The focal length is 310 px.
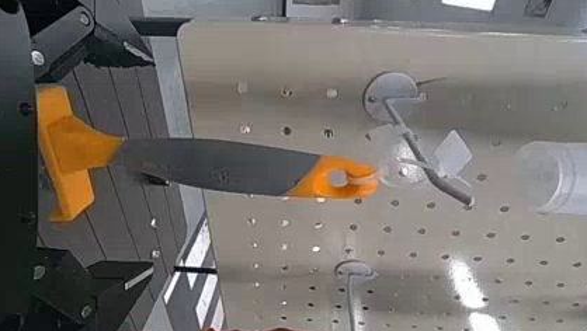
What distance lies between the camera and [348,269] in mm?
285

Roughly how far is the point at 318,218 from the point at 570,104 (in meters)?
0.186

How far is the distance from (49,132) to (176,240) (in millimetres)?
804

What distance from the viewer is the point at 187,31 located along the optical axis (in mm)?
182

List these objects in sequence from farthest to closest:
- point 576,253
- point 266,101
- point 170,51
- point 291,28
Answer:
point 170,51
point 576,253
point 266,101
point 291,28

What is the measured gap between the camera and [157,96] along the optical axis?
28.25 inches

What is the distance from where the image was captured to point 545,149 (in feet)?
0.396

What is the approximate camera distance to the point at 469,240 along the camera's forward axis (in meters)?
0.258

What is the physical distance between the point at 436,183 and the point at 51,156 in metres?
0.162

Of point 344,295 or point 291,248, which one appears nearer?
point 291,248

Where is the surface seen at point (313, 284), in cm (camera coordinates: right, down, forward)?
(2.0, 11.9, 30.2)

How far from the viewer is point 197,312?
9.575 ft

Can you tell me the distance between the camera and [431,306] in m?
0.312

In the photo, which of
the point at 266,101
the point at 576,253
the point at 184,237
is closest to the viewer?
the point at 266,101

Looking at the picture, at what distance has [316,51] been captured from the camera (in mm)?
184

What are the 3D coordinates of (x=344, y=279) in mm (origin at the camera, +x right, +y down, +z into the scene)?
(50, 112, 294)

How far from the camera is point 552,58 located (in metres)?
0.178

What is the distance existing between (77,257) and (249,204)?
415 millimetres

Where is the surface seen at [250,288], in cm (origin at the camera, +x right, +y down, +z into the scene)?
(-4.4, 12.7, 31.2)

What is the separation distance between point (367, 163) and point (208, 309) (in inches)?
129.28

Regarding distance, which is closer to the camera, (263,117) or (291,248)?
(263,117)

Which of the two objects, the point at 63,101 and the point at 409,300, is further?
the point at 409,300

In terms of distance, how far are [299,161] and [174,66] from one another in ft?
3.339
